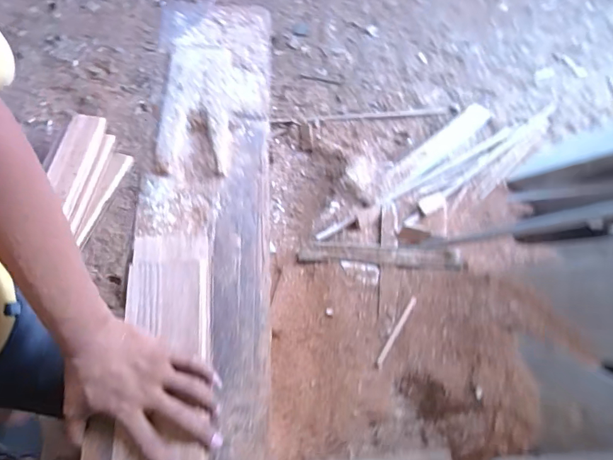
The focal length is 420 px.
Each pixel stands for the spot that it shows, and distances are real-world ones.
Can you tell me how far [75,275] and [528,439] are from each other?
83.3 cm

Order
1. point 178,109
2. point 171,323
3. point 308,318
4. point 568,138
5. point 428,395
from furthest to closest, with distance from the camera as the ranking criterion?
point 568,138, point 308,318, point 428,395, point 178,109, point 171,323

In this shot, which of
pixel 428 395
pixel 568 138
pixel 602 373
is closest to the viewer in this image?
pixel 602 373

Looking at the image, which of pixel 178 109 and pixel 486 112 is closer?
pixel 178 109

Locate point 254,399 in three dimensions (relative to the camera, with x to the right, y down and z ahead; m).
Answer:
(-0.065, 0.211, 0.524)

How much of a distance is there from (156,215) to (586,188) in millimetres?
1067

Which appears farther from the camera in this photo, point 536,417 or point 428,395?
point 428,395

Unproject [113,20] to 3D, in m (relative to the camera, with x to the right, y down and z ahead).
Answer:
(-0.769, -0.833, 1.672)

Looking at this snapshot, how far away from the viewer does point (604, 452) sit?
2.317 ft

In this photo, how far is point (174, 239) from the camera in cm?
58.8

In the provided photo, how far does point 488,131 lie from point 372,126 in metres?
0.405

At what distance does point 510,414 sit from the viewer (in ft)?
2.730

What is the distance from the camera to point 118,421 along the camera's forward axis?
0.450 m

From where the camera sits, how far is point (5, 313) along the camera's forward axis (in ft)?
1.538

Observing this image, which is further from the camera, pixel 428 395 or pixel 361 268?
pixel 361 268

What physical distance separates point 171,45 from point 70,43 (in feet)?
3.814

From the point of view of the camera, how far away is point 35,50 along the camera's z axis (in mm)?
1634

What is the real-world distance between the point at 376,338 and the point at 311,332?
157mm

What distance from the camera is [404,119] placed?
1519mm

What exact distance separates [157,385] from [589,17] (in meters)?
2.245

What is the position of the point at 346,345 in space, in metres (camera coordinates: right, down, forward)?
(0.093, 0.272, 0.993)

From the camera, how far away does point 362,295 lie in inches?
41.65

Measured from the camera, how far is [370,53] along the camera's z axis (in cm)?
165.6
